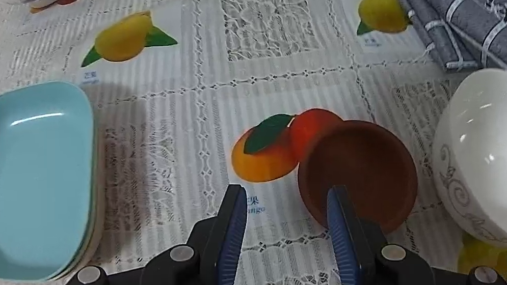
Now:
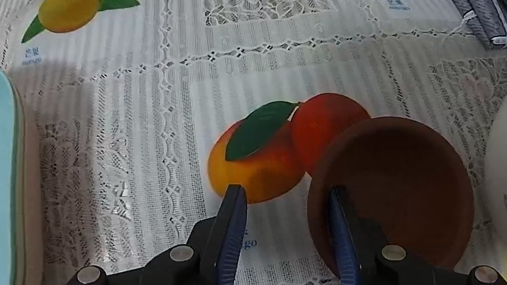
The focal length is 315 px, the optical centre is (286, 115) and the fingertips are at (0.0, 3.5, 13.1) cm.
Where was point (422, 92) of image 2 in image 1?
[386, 107]
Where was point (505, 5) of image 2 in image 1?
[458, 37]
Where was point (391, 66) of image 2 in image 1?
[363, 89]
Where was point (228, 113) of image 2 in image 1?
[245, 122]
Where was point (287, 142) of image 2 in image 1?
[286, 142]
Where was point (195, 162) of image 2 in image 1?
[223, 154]
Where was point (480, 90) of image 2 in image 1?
[436, 105]
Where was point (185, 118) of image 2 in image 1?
[215, 125]
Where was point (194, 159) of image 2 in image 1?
[222, 152]
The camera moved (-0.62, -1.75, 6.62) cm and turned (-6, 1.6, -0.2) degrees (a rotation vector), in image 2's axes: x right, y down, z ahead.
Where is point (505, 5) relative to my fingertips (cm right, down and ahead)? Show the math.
Same point in image 1: (458, 37)
Lens distortion: too large to triangulate
Depth ≈ 16.8 cm
Right of the camera ≈ 15.1 cm
Down from the camera ≈ -7.6 cm
Offset = (right, down, depth) - fingertips = (15.1, -7.6, 16.8) - (0.0, 3.5, 13.1) = (15.1, -11.1, 3.7) cm
Would the fingertips close on that exact spot? no
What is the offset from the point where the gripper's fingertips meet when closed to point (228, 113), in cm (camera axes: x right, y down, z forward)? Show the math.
Same point in image 1: (245, 122)
Lens distortion: small
Without the rotation = (245, 122) rotated by (6, -1.6, 0.2) degrees = (236, 89)
Disparity in y = 89 - 113 = -24 px
Pixels from centre = 89 - 115 = -26 px
Depth = (focal length × move down - pixels from centre × move ahead) / disparity = (315 × (-1.75) - (-26) × 6.62) / (-24) = (-551.25 - (-172.12)) / (-24) = -379.13 / (-24) = 15.8 cm
Right of the camera = (x - centre x) × depth / focal length = (228 - 286) × 15.8 / 315 = -2.9 cm
Down from the camera = (y - centre y) × depth / focal length = (113 - 115) × 15.8 / 315 = -0.1 cm
Offset = (right, down, depth) - fingertips = (-2.9, -0.1, 15.8) - (0.0, 3.5, 13.1) = (-2.9, -3.6, 2.7) cm
Would the fingertips close on that exact spot? no
